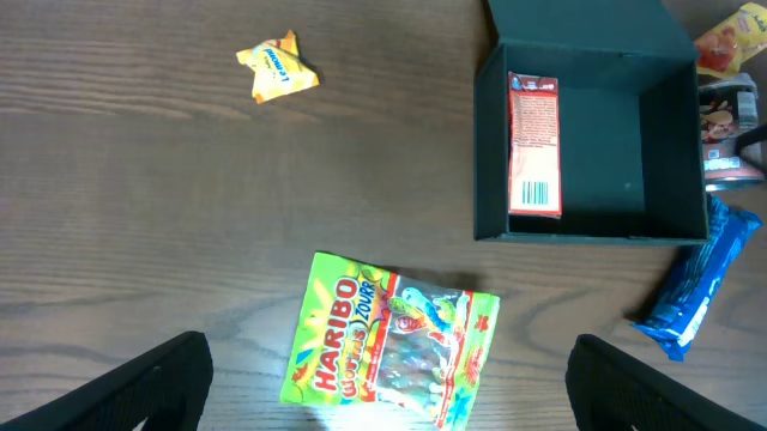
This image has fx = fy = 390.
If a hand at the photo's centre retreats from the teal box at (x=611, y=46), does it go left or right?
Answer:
Left
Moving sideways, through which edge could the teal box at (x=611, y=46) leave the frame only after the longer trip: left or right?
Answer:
Left
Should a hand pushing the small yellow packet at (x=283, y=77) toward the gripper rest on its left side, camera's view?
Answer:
Yes
